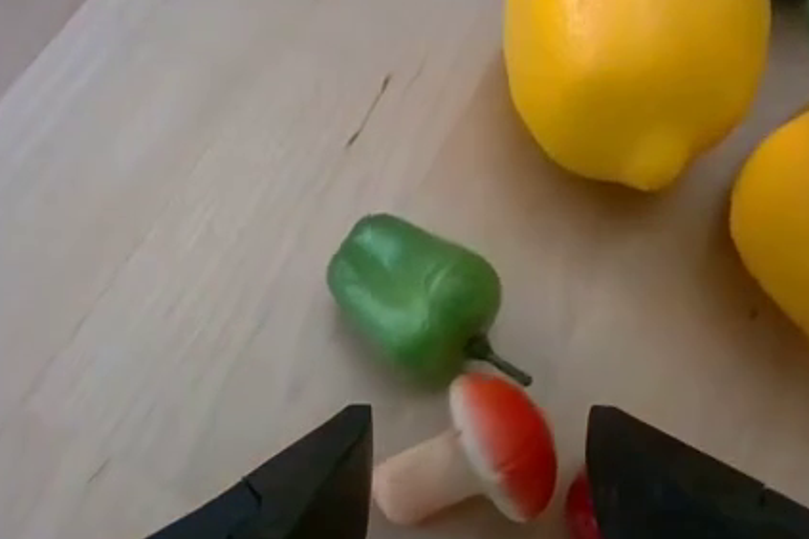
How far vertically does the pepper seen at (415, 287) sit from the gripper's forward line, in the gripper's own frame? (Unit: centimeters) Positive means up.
2.2
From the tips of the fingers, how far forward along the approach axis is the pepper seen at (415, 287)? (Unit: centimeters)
2.0
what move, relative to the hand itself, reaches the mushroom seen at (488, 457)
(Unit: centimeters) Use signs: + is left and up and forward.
(-0.4, -0.3, -0.2)
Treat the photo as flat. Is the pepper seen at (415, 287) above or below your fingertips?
above
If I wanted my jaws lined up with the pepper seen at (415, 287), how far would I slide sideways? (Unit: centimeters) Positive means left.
0.8
